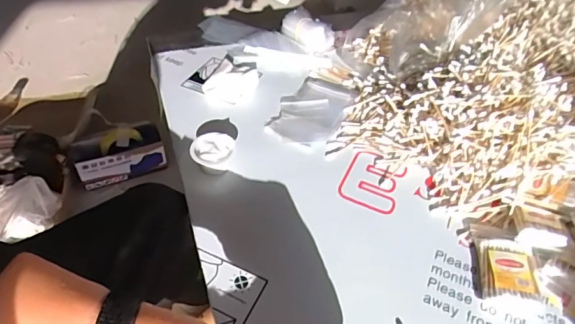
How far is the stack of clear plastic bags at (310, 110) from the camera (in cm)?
61.2
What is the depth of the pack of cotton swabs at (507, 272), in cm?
44.2
